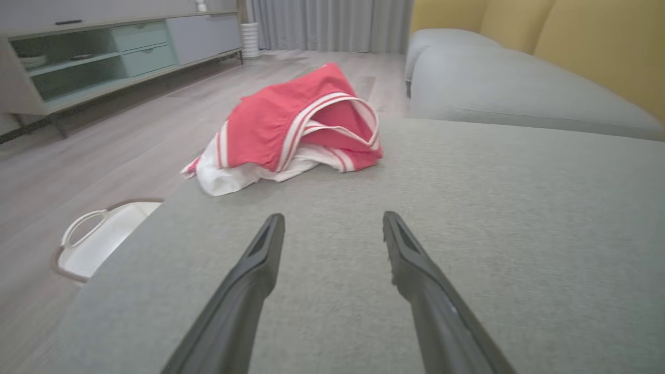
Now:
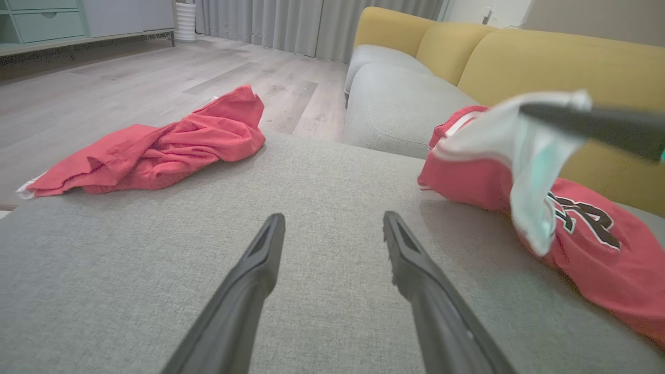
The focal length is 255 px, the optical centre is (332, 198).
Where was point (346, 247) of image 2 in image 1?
[455, 191]
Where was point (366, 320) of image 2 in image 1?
[487, 242]
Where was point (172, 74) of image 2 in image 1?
[245, 87]
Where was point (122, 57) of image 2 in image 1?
[204, 80]
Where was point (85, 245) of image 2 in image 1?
[252, 197]
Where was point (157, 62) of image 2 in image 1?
[232, 79]
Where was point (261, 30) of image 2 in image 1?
[316, 35]
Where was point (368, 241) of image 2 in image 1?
[474, 186]
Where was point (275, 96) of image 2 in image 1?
hidden
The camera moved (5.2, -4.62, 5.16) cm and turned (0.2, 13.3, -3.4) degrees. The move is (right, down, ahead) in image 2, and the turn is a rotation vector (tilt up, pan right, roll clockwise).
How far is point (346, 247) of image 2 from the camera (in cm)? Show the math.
In image 1: (455, 191)
Lens distortion: small
With the camera's turn undone = (455, 191) rotated by (-0.2, -13.3, 3.4) degrees = (388, 197)
Shift in y = 197 - 247 = -50 px
Pixels from centre = 197 - 198 = -1 px
Depth = (focal length * move down - pixels from centre * move ahead) / shift = (255 * (-4.62) - (-1) * 5.16) / (-50) = (-1178.1 - (-5.16)) / (-50) = -1172.94 / (-50) = 23.5 cm
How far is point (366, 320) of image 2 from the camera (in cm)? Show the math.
In image 1: (487, 242)
Lens distortion: small
With the camera's turn undone = (487, 242) rotated by (-0.2, -13.3, 3.4) degrees = (412, 245)
Shift in y = 245 - 320 = -75 px
Pixels from centre = 245 - 198 = 47 px
Depth = (focal length * move down - pixels from centre * move ahead) / shift = (255 * (-4.62) - 47 * 5.16) / (-75) = (-1178.1 - 242.52) / (-75) = -1420.62 / (-75) = 18.9 cm
